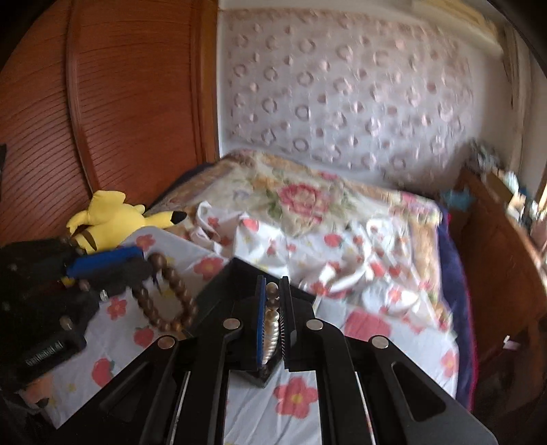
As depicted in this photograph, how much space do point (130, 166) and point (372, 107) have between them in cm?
178.2

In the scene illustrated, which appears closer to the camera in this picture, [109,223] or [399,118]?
[109,223]

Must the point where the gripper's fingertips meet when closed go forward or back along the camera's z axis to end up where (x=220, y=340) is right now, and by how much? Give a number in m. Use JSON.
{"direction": "back", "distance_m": 0.060}

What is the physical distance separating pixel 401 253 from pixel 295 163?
851 millimetres

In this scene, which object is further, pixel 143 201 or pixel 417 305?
pixel 143 201

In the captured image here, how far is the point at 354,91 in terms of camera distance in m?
1.383

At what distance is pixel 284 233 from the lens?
817mm

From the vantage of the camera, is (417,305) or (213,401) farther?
(417,305)

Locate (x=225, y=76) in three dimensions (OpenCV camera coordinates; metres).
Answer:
(-0.471, -1.544, 1.660)

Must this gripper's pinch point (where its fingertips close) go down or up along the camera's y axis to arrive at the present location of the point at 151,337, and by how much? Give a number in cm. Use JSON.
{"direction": "down", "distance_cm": 11.7}

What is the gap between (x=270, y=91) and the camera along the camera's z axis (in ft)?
5.406

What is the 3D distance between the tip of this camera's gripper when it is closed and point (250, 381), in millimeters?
174

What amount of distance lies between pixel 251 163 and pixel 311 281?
32.85 inches

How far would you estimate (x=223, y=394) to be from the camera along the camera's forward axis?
50 millimetres

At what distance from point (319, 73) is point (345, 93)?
0.283 m

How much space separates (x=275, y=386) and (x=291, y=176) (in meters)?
1.094

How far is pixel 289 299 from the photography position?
98 mm

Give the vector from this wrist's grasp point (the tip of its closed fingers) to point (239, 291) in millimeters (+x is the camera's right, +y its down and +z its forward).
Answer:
(-50, 55, 177)

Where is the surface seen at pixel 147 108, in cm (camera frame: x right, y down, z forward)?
(-57.5, -56.2, 72.0)

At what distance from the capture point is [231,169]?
114.1 centimetres

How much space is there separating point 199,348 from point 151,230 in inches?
16.84

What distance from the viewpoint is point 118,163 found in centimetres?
69.4

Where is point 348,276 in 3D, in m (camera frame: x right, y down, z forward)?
(0.238, 0.141, 0.618)

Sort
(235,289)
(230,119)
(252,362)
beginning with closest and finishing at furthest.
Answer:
(252,362) → (235,289) → (230,119)

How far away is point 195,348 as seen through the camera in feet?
0.223

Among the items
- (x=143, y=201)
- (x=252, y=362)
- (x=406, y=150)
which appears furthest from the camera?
(x=406, y=150)

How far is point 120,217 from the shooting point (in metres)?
0.574
